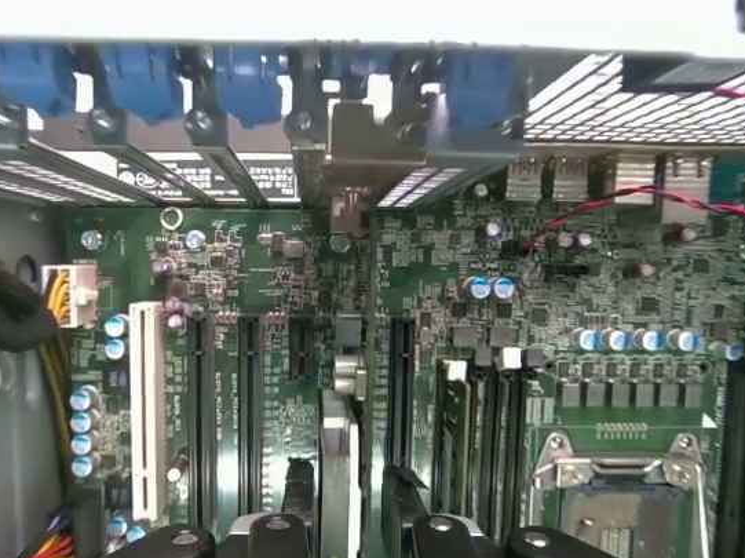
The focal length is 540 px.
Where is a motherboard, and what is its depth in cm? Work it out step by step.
Pixel: (522, 363)
Edge pixels: (74, 434), (728, 372)
Size in pixels = sqrt((728 - 74)^2 + (434 - 372)^2) = 657 px
Real size: about 27.5 cm
Distance = focal length * real size / size in pixels = 540 * 27.5 / 657 = 22.6 cm
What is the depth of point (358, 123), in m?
0.110
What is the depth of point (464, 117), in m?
0.103
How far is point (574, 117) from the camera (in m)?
0.154
